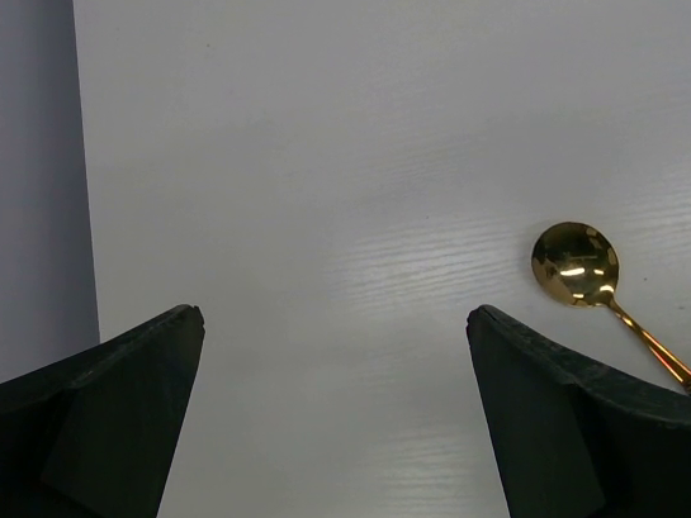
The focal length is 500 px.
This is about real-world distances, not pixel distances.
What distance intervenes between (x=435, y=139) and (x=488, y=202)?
0.048 meters

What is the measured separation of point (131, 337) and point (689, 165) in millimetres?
267

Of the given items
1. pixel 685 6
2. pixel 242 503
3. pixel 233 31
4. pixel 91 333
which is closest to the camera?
pixel 685 6

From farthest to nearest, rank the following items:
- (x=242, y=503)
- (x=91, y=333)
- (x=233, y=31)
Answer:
1. (x=91, y=333)
2. (x=233, y=31)
3. (x=242, y=503)

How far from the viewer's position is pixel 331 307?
29.6cm

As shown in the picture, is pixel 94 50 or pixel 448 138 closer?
pixel 448 138

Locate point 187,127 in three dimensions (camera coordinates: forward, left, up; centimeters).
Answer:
(33.6, 10.8, 8.9)

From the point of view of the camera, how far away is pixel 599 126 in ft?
0.852

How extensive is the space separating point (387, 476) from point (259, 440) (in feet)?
0.265

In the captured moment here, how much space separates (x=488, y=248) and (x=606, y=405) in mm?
206

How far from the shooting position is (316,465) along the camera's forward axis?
0.290 meters

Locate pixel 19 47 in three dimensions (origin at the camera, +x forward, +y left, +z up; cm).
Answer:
(36.2, 23.9, 15.5)

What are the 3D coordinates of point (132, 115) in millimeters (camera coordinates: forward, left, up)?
(350, 151, 101)

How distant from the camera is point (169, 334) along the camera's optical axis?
0.415ft

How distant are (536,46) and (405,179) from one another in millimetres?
103

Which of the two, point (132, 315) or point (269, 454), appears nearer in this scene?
point (269, 454)

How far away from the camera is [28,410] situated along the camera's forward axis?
7.3cm

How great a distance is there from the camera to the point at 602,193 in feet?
0.843

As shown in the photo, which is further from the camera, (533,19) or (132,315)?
(132,315)

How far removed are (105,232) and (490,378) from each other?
0.306 metres

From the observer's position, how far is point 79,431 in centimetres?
8.6

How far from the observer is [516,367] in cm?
10.7

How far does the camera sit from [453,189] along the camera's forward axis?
28.0cm
